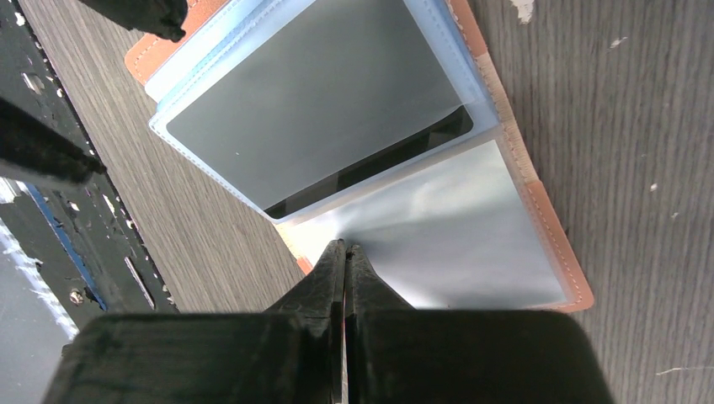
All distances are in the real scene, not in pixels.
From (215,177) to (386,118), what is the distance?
0.066m

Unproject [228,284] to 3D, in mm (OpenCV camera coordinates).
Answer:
(-66, 42, 193)

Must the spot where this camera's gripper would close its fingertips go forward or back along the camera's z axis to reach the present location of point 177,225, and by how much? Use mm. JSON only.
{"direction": "forward", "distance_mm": 35}

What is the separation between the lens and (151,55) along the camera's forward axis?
0.414ft

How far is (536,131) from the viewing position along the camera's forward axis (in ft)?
0.368

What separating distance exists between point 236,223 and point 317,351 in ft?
0.446

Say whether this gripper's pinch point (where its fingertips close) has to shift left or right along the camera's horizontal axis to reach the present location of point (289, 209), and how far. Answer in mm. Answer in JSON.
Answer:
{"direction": "left", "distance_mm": 21}

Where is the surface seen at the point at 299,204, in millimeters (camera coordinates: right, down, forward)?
(-20, -1, 138)

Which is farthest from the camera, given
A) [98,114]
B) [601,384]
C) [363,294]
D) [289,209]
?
[98,114]

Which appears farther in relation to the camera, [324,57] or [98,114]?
[98,114]

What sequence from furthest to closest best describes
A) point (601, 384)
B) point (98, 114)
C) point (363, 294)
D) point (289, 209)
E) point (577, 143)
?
1. point (98, 114)
2. point (289, 209)
3. point (577, 143)
4. point (363, 294)
5. point (601, 384)

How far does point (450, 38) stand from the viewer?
0.295ft

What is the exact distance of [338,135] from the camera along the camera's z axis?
0.370 feet

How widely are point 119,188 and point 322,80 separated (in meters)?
0.142

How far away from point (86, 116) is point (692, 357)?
0.269 meters

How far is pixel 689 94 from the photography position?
9.6 centimetres

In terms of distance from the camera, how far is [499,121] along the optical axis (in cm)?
10.6

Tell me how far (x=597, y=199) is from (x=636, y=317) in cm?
5.0

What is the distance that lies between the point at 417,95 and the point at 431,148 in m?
0.019

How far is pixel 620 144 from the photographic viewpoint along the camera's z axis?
107mm

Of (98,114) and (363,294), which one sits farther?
(98,114)

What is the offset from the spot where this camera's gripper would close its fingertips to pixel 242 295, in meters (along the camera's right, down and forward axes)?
(-0.055, 0.029, 0.044)

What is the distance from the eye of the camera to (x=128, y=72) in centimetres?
15.0

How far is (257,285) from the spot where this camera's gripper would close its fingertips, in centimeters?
6.3

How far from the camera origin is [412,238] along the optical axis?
0.436 ft

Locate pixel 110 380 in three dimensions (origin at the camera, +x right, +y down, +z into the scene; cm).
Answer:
(-2.0, 1.5, 3.0)
